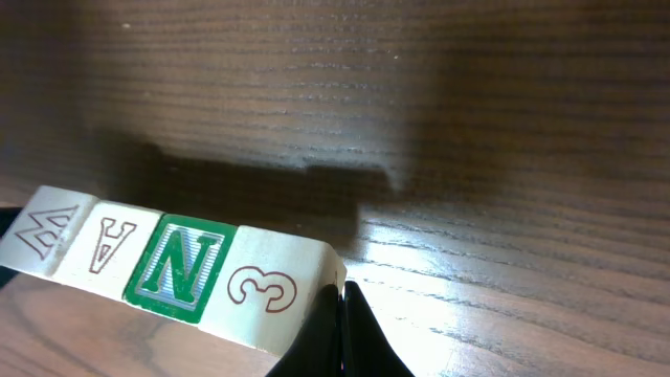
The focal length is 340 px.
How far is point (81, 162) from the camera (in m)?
0.16
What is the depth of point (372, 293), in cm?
12.9
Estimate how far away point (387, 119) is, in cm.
11.2
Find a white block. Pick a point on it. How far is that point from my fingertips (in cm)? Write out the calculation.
Where the fingertips would meet: pixel (331, 311), depth ~ 9.5 cm
White block: pixel (280, 265), depth ~ 9.3 cm
Forward = object depth - fingertip depth = 9.3 - 9.5 = -0.2 cm
Right of the fingertips ~ -1.4 cm
Down from the fingertips ~ -1.3 cm
Distance = sqrt(forward**2 + right**2 + down**2) = sqrt((-0.2)**2 + (-1.4)**2 + (-1.3)**2) = 1.9 cm
